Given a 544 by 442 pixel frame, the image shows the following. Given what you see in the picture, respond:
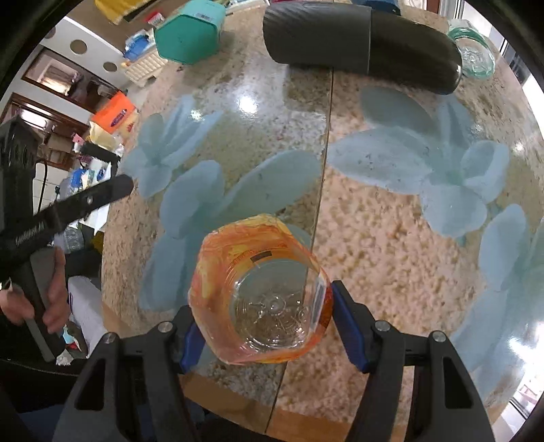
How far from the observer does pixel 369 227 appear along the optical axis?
0.143 metres

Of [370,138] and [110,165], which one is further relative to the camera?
[110,165]

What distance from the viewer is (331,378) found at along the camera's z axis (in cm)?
13.8

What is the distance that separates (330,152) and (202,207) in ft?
0.418

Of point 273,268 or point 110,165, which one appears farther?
point 110,165

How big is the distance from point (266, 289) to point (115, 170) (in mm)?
961

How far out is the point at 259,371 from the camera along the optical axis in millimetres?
159

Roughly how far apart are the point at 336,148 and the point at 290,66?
12.3 cm

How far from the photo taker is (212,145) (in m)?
0.198

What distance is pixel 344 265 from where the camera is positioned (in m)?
0.147

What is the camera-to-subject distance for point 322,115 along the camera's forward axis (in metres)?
0.162

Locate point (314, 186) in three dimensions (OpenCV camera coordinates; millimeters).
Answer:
(31, -36, 160)

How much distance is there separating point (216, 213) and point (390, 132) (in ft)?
0.562

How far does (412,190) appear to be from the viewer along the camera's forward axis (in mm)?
133

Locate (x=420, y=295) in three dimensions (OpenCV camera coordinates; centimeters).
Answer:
(11.0, 4.8, 12.4)

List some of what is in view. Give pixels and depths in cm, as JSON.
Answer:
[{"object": "orange cup", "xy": [260, 294], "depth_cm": 12.7}, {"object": "counter", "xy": [374, 238], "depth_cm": 14.1}]

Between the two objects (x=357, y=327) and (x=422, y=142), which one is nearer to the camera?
(x=357, y=327)

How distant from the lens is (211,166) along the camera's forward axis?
195 mm
